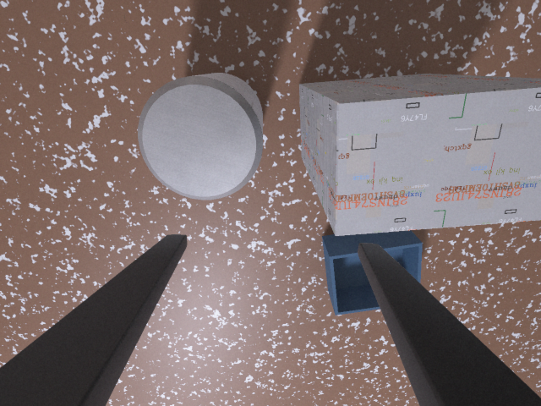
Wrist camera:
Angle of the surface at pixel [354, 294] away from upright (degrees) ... 0 degrees
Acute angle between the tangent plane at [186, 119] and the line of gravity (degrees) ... 90 degrees
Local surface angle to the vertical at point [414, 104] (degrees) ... 90 degrees
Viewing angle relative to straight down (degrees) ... 24 degrees
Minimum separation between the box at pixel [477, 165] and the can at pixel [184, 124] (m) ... 0.034 m
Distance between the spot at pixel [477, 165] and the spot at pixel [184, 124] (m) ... 0.152 m
